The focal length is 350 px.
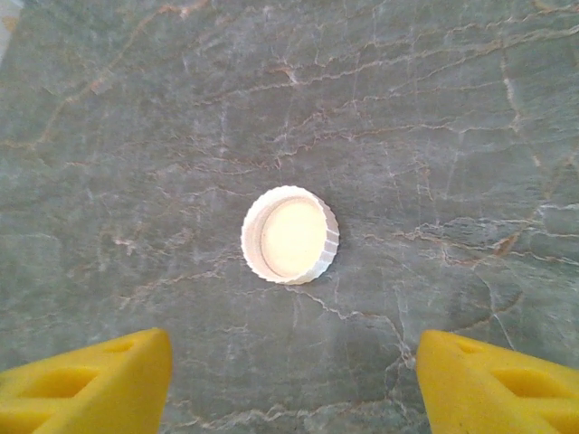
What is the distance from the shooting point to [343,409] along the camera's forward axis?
0.449ft

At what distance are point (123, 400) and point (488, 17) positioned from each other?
0.183 meters

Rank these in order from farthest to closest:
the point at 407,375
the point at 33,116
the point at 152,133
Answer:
the point at 33,116
the point at 152,133
the point at 407,375

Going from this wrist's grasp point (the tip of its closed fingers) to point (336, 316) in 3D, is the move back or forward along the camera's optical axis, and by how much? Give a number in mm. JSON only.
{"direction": "forward", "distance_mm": 53}

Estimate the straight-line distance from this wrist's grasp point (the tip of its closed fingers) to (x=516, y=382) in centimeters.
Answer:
5.0

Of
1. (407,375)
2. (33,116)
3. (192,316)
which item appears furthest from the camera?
(33,116)

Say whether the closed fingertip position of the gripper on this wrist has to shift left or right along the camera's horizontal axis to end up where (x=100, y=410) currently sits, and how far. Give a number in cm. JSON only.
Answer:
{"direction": "left", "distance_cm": 3.4}

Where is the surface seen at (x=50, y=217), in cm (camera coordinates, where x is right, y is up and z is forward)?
(-18.2, -0.3, 26.2)

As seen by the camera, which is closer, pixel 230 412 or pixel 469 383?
pixel 469 383

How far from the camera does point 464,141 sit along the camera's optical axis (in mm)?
140

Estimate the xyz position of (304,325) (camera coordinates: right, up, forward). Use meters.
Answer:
(0.005, -0.048, 0.152)

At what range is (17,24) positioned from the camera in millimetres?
376

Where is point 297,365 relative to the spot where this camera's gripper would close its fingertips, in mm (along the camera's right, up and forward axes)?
(1, -29, 56)

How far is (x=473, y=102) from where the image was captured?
0.141 metres

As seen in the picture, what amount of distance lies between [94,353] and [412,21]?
0.177 m

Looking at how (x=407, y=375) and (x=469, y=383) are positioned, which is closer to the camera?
(x=469, y=383)

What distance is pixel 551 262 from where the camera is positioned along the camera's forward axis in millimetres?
118

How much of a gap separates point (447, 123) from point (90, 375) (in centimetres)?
14.5

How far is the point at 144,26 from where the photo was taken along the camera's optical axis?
0.867 feet

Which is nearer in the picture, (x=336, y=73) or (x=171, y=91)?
(x=336, y=73)

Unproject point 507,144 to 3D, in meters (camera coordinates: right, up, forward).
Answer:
(0.081, 0.026, 0.132)

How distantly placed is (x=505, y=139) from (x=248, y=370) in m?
0.144

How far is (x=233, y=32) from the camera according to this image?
217 millimetres

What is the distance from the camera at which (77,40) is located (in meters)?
0.308

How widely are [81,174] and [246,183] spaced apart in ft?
0.487

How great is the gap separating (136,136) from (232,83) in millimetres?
80

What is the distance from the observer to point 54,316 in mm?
232
